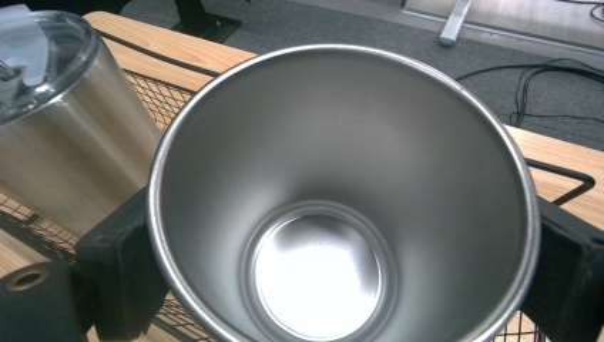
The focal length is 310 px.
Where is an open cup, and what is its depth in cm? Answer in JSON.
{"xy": [342, 207], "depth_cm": 11.8}
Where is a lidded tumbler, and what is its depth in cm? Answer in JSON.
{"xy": [63, 136], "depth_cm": 13.7}
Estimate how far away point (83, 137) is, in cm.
14.5
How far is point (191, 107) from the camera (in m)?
0.074
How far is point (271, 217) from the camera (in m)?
0.115
